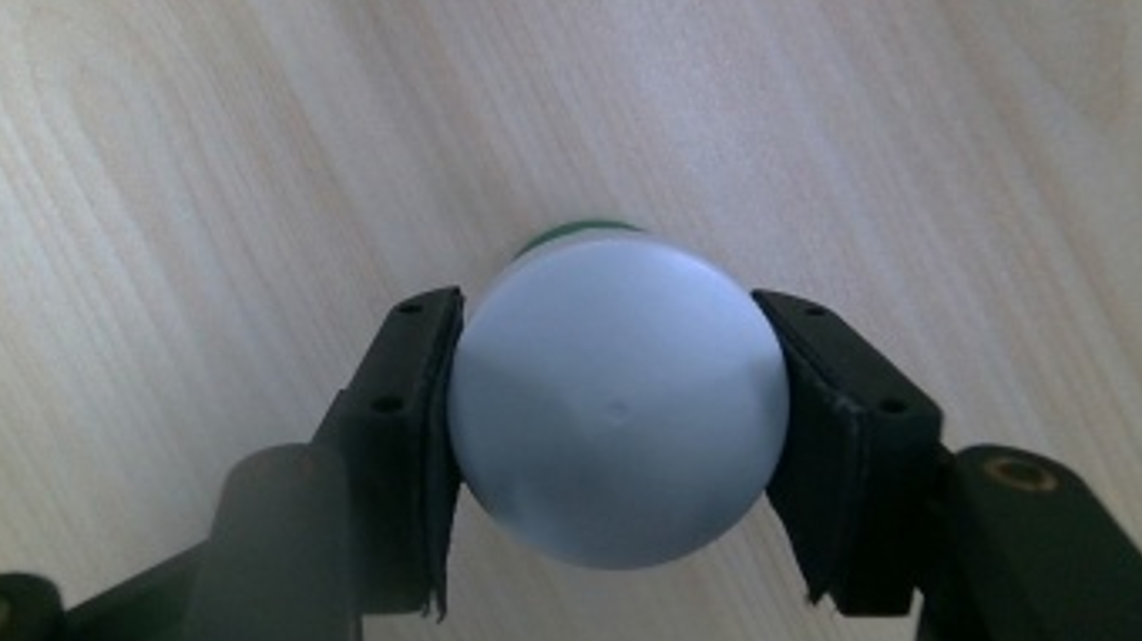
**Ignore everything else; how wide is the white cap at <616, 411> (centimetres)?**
Looks like 3.9 centimeters.

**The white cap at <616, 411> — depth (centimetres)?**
The depth is 8.2 centimeters.

